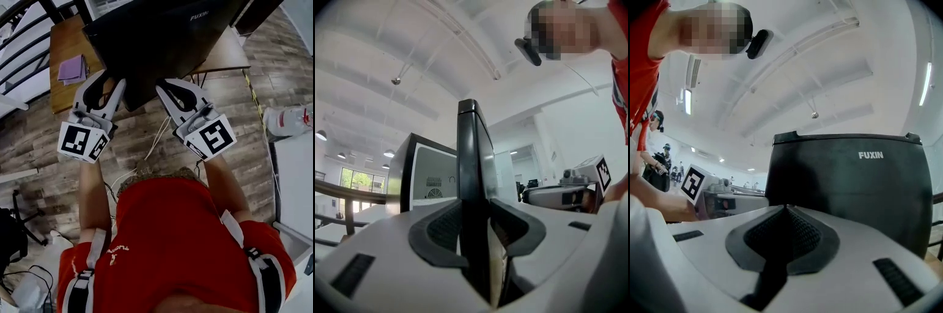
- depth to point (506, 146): 350 centimeters
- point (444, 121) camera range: 295 centimeters
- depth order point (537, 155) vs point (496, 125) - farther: point (537, 155)
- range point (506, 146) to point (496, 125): 205 centimeters
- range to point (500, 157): 360 centimeters
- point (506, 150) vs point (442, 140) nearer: point (442, 140)
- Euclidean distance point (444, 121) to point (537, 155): 331 centimeters
